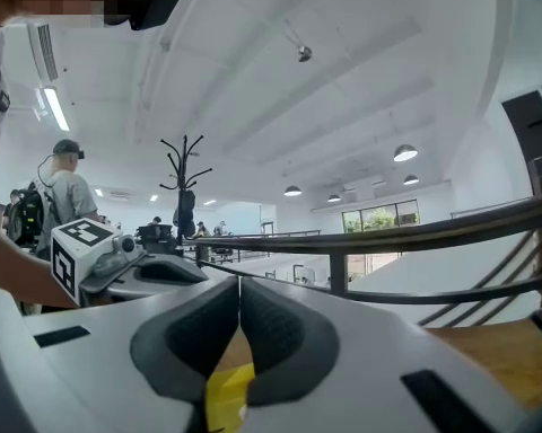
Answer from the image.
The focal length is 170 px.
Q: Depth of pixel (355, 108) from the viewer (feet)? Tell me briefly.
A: 13.9 feet, roughly.
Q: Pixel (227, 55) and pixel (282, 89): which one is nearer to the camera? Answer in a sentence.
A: That would be pixel (227, 55).
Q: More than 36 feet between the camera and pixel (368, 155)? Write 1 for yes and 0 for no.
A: 0
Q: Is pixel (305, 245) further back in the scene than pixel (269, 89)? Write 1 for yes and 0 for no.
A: 0
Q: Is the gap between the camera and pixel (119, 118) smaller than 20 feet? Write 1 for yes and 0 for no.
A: 1
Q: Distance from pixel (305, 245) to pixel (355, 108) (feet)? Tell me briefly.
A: Straight line: 17.1 feet.
